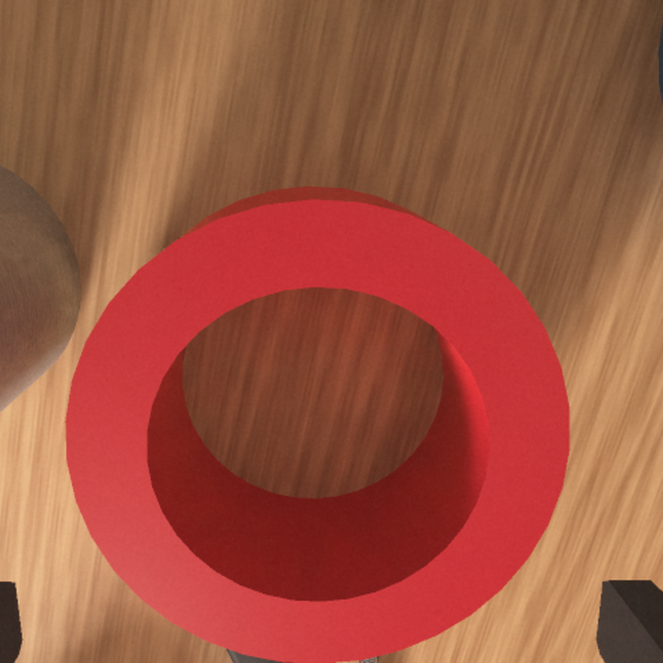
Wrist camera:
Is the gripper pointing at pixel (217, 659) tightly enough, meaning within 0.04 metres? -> Nope
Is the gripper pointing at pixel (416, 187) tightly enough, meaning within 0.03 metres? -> Nope
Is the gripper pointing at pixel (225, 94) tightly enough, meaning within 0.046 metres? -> Nope
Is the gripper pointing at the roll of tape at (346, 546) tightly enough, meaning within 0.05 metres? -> Yep
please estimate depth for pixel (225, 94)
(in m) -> The z-distance from the camera to pixel (225, 94) is 0.172 metres.
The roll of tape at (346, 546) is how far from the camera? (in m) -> From the lens, the roll of tape at (346, 546) is about 0.177 metres away.
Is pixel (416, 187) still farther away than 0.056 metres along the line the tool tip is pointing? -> Yep
